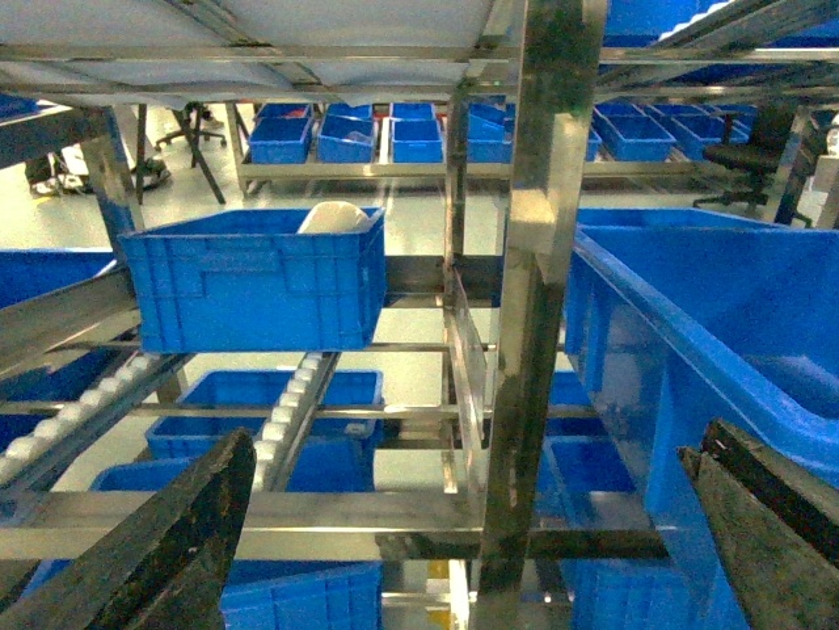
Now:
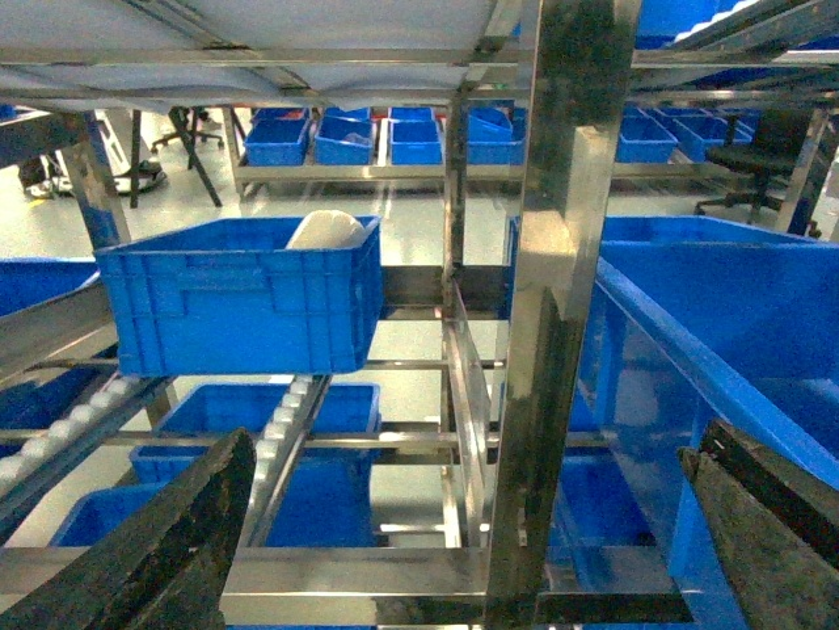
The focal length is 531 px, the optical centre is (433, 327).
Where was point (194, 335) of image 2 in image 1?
[212, 314]
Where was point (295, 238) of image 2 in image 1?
[305, 224]
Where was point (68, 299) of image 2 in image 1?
[86, 286]
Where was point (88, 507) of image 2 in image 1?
[110, 479]
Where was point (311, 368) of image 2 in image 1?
[321, 345]
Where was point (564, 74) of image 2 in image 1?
[545, 69]
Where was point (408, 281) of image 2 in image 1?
[410, 270]
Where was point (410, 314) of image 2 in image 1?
[413, 302]
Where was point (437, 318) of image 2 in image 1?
[438, 306]
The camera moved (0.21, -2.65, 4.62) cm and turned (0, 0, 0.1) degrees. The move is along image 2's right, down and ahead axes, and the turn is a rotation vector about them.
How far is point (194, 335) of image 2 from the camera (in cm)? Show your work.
Same point in image 1: (212, 314)
Lens distortion: small
Corrected for the turn = (212, 314) rotated by (0, 0, -0.1) degrees = (212, 314)
Shift in y = 314 - 335 = -21 px
Pixels from centre = 314 - 327 = -13 px
Depth = (focal length · move down - pixels from centre · move ahead) / shift = (531 · (-2.65) - (-13) · 4.62) / (-21) = (-1407.15 - (-60.06)) / (-21) = -1347.09 / (-21) = 64.1 cm
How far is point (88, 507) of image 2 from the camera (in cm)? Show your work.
Same point in image 1: (110, 479)
Lens distortion: small
Corrected for the turn = (110, 479) rotated by (0, 0, -0.1) degrees = (110, 480)
Shift in y = 480 - 507 = -27 px
Pixels from centre = 480 - 327 = 153 px
Depth = (focal length · move down - pixels from centre · move ahead) / shift = (531 · (-2.65) - 153 · 4.62) / (-27) = (-1407.15 - 706.86) / (-27) = -2114.01 / (-27) = 78.3 cm
